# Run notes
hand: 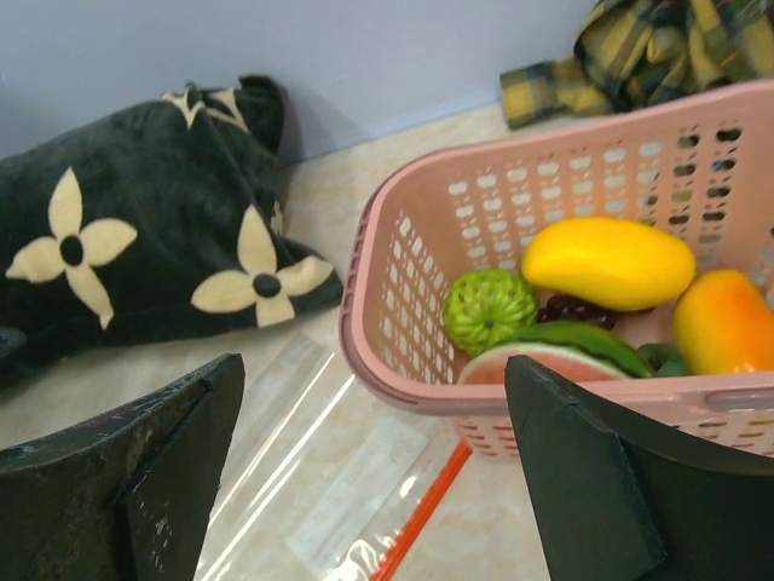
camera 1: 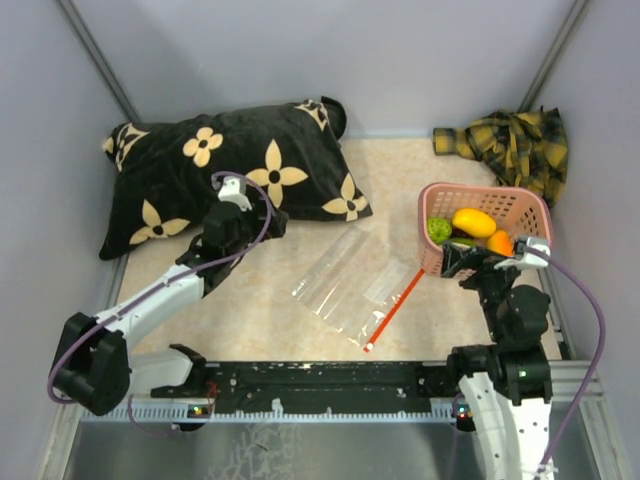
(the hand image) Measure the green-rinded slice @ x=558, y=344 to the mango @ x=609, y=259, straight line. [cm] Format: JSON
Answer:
{"estimate_cm": 9.4}
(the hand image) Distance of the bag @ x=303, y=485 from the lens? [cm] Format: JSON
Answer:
{"estimate_cm": 42.0}
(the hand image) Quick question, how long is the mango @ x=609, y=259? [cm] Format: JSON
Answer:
{"estimate_cm": 11.5}
